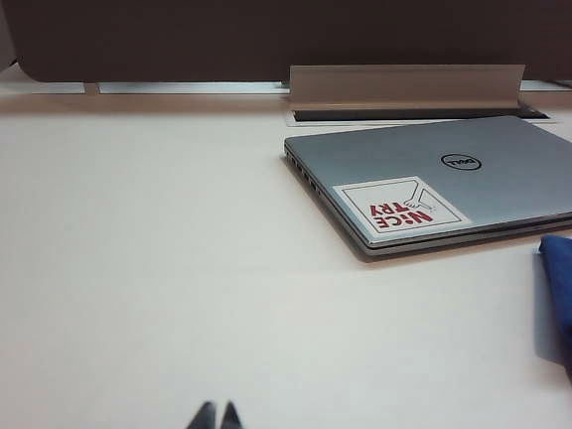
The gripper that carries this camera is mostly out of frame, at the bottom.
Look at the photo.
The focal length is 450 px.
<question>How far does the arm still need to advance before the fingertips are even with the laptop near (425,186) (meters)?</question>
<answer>approx. 0.345 m</answer>
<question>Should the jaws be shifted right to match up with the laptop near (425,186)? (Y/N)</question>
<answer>Y</answer>
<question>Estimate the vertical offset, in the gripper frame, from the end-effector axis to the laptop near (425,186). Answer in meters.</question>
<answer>down by 0.088 m</answer>
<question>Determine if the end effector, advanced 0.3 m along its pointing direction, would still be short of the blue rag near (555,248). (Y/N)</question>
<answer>N</answer>
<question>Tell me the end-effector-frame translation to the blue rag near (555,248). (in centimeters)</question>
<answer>right by 23.4 cm, then down by 9.7 cm, then forward by 24.2 cm</answer>
